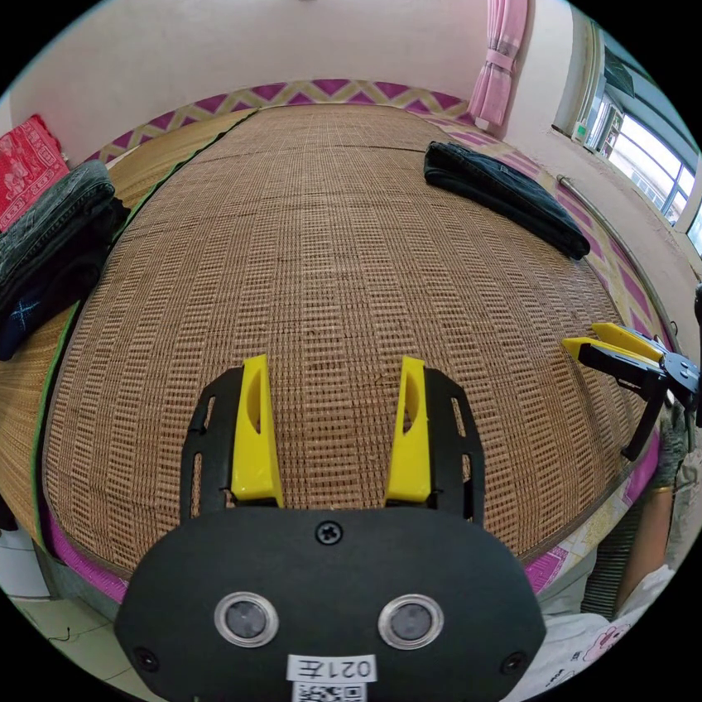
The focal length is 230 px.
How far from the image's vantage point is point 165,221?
17.6cm

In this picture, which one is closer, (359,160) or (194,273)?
(194,273)

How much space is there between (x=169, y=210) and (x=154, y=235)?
5.0 cm

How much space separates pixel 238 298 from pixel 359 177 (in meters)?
0.21

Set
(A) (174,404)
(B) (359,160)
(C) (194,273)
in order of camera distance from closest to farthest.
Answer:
(A) (174,404) < (C) (194,273) < (B) (359,160)

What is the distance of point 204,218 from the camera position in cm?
17.6

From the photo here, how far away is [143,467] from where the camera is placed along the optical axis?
8.5cm

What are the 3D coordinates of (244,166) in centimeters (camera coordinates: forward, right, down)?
(24.1, -14.3, -25.5)

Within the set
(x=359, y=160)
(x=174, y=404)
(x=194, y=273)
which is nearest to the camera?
(x=174, y=404)

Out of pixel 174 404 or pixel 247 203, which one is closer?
pixel 174 404

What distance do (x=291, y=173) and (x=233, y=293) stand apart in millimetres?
196

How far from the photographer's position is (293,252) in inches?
6.18

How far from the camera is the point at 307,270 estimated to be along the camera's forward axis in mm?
151

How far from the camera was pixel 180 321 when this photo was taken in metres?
0.12

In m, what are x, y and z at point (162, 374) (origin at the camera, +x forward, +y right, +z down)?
(0.108, -0.109, 0.014)

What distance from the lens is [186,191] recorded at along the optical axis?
0.687 ft

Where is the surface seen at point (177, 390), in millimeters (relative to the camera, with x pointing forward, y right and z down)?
(106, -95, 22)

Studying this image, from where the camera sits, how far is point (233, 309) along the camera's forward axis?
0.13 metres

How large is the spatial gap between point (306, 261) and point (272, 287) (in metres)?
0.03

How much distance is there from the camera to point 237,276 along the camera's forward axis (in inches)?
5.64

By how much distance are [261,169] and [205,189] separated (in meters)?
0.08

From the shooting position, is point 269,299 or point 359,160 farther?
point 359,160

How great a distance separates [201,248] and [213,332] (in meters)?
0.09
